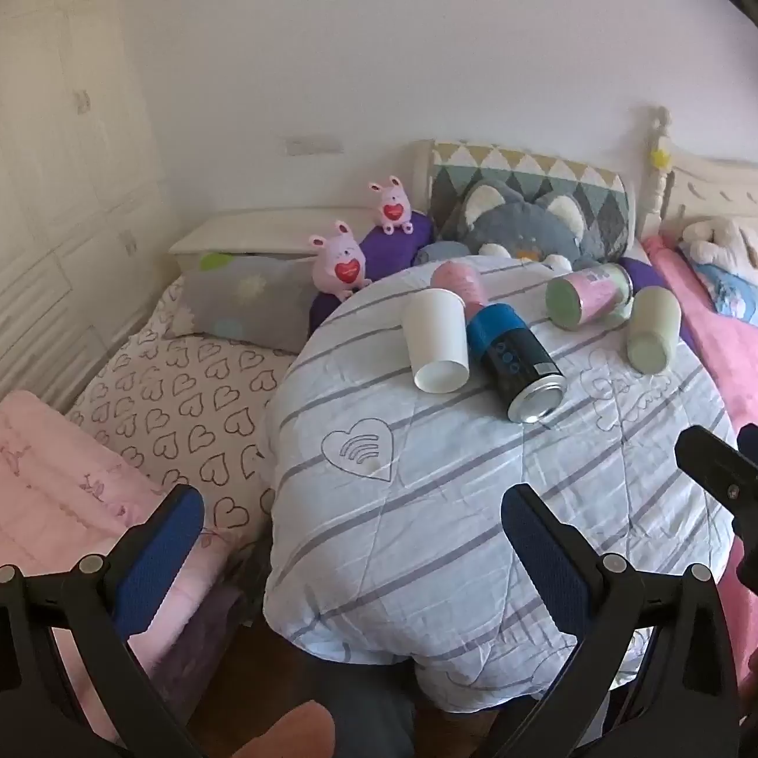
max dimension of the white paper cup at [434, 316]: 10.4 centimetres
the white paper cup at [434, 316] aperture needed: 5.7 centimetres
